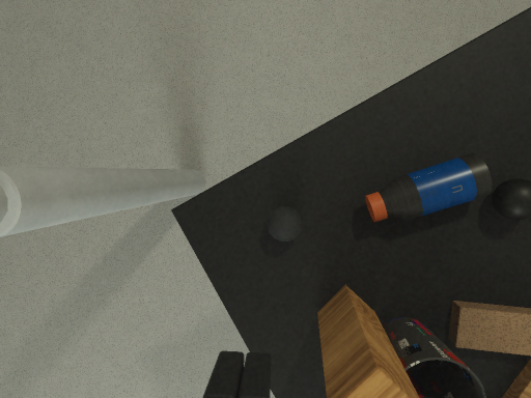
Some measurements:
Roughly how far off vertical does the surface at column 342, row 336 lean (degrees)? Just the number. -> 0
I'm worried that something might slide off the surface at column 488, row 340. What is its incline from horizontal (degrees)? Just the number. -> 0
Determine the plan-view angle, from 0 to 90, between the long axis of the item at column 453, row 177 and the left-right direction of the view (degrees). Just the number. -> 19
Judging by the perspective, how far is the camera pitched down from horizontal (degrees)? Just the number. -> 82
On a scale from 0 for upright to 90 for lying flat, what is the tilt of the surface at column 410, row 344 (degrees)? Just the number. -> 4
